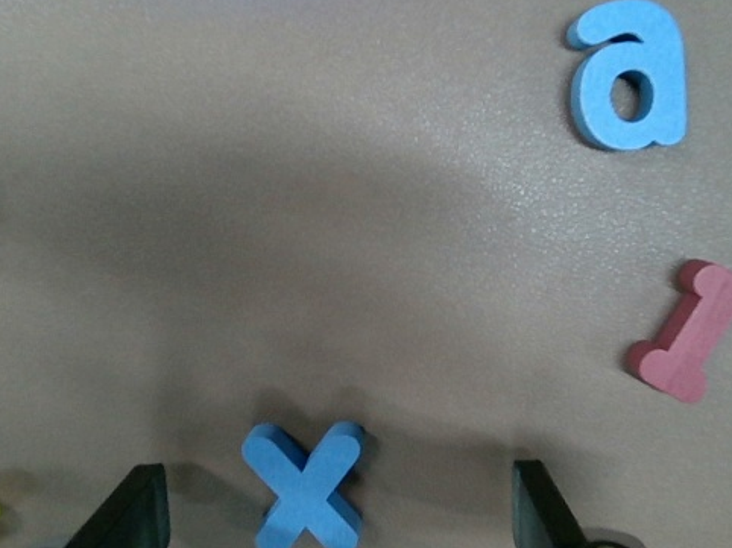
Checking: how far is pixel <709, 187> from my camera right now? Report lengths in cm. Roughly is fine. It's roughly 14 centimetres from the lens.
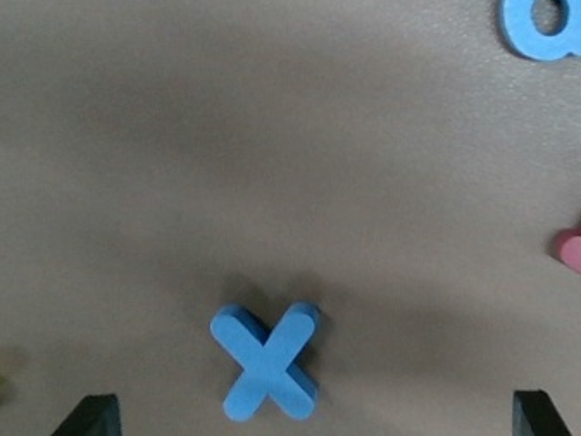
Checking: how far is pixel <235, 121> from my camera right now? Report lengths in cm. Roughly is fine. It's roughly 18 centimetres from the lens.
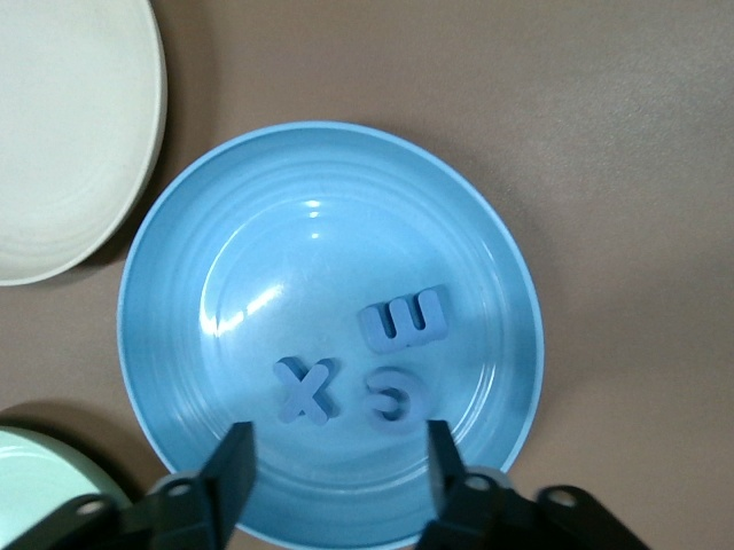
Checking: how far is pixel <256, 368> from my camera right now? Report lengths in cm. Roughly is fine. It's roughly 23 centimetres from the lens.
